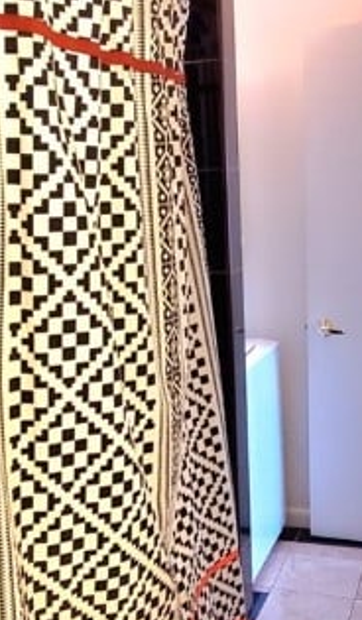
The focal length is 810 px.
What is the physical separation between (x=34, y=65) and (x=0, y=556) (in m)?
0.83

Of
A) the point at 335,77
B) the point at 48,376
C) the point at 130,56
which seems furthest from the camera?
the point at 335,77

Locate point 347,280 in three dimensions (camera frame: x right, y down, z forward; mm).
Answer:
(620, -100, 3087)

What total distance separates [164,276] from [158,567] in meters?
0.66

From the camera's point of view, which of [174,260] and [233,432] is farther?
[233,432]

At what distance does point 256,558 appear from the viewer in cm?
287

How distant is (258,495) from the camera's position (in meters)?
2.91

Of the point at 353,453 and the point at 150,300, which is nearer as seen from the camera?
the point at 150,300

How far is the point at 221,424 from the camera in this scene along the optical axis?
2.18 m

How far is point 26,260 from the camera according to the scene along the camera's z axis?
4.87ft

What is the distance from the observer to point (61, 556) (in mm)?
1536

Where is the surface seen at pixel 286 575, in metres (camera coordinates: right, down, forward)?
(0.39, 0.99, 2.91)

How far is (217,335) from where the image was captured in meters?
2.43

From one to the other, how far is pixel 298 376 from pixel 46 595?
6.50 feet

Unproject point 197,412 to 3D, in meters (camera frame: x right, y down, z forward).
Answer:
(0.04, 0.27, 2.11)

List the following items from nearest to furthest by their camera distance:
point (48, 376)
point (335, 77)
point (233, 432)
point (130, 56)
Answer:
1. point (48, 376)
2. point (130, 56)
3. point (233, 432)
4. point (335, 77)

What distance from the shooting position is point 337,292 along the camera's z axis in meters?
3.11

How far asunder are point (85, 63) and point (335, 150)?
1.61 meters

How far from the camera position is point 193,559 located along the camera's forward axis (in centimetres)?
205

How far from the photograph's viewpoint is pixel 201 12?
2.32m

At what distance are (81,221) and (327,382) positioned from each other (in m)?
1.77

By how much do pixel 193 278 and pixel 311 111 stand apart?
129cm

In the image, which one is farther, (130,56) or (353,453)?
(353,453)
